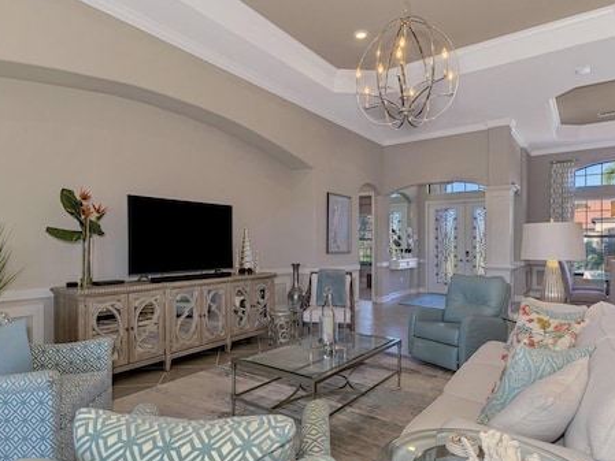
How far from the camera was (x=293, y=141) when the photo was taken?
568 cm

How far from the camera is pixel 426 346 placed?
404cm

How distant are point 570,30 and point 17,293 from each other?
5803 mm

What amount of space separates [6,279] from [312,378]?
2759 mm

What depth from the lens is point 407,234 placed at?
32.5ft

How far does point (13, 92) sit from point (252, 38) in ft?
7.29

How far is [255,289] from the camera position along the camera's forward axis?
16.3ft

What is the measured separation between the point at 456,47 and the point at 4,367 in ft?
17.1

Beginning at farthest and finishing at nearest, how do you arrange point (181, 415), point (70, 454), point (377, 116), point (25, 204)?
point (377, 116), point (25, 204), point (181, 415), point (70, 454)

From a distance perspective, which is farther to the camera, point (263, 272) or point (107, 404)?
point (263, 272)

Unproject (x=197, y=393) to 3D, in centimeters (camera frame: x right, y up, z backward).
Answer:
(-93, -138, -338)

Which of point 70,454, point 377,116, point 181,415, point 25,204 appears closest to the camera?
point 70,454

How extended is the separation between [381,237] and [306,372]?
5.83 meters

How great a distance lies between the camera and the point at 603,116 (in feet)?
25.2

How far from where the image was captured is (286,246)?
20.3 feet

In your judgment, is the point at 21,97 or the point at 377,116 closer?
the point at 21,97

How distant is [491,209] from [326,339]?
4.88 metres

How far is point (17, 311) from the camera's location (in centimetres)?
337

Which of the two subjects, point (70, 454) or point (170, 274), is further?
point (170, 274)

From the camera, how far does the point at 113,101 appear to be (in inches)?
162

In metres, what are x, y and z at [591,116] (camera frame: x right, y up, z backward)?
(5.07, 2.03, -7.68)

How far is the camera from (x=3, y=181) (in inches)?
132

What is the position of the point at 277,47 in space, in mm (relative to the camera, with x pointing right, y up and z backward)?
(-339, 1991, -4534)
